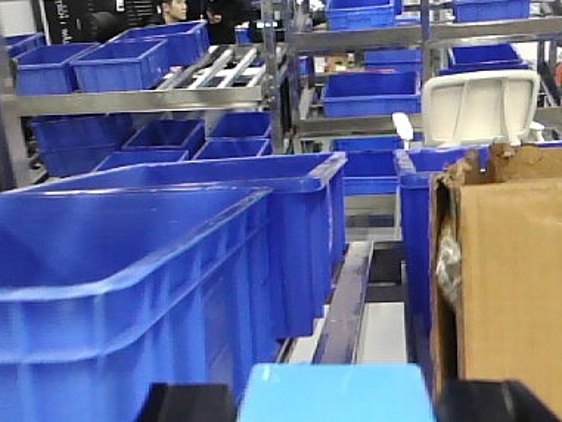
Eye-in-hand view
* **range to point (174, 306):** 0.406 m.
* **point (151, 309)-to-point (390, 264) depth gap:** 0.836 m.
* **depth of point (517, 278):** 0.393 m.
